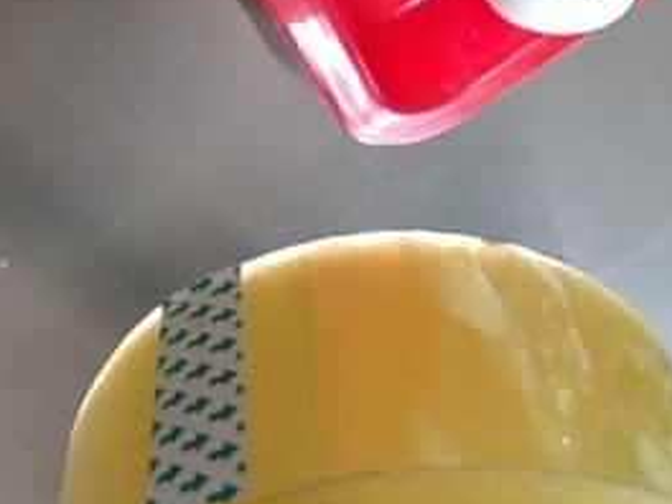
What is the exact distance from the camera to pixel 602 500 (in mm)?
119

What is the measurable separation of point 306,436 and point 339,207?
254mm

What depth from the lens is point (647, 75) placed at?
409 millimetres

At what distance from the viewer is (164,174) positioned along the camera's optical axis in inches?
11.96

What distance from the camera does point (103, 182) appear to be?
0.292 m

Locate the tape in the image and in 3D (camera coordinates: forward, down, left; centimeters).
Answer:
(434,472), at (11.5, 2.5, -1.1)

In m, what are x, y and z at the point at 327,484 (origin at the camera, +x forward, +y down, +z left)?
(0.115, 0.027, 0.001)

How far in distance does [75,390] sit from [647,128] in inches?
10.37

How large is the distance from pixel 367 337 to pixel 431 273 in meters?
0.016

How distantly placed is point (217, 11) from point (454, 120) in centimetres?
8.4

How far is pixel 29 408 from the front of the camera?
1.203 ft

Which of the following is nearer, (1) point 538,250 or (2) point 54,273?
(2) point 54,273

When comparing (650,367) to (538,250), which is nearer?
(650,367)

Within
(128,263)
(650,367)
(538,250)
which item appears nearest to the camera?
(650,367)

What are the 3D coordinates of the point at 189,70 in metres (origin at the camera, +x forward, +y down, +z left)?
(0.276, -0.051, 0.042)

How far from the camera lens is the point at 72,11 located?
23.9 cm

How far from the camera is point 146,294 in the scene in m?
0.349

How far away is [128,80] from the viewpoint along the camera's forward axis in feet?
0.876
